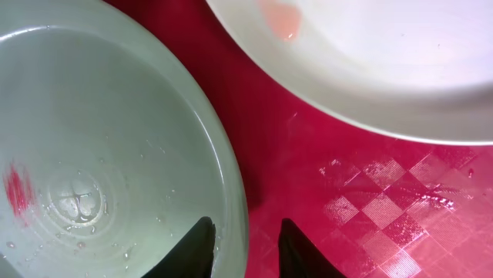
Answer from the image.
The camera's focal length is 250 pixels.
- How close are the fingertips to the white plate at <384, 61>, distance-wise? Round it. Tell me briefly.
- 8 cm, roughly.
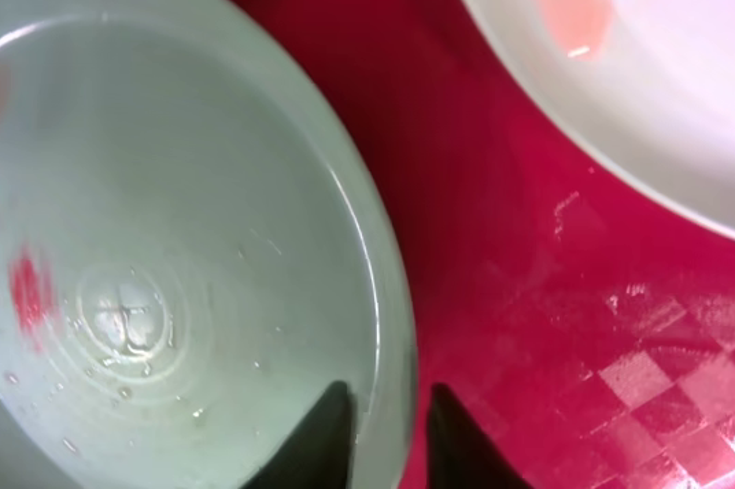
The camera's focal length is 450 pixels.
- How close are the fingertips to the red tray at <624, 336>, distance-wise? Round it. Tell me briefly.
- 6 cm, roughly.
